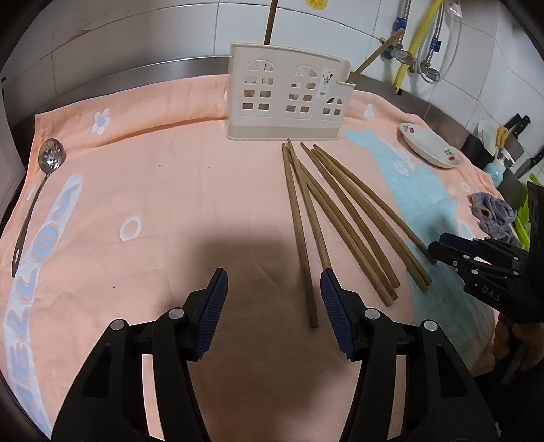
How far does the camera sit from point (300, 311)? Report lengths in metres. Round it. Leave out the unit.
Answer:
0.14
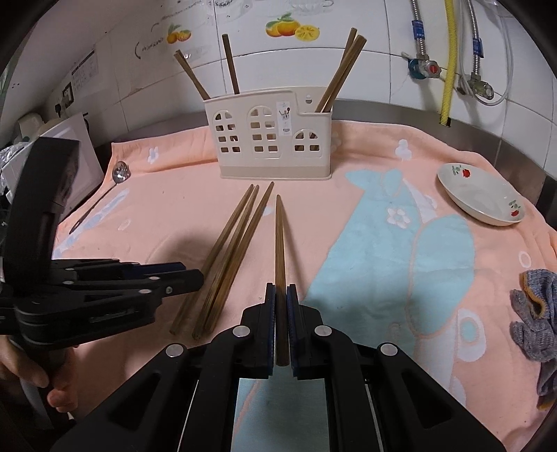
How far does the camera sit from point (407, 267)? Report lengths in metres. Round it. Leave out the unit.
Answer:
0.18
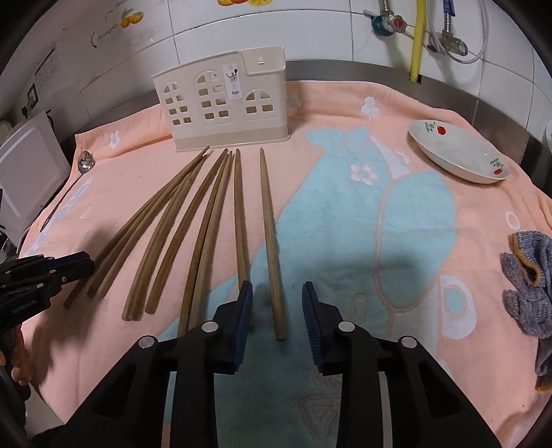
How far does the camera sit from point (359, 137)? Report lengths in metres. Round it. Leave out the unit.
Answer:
0.28
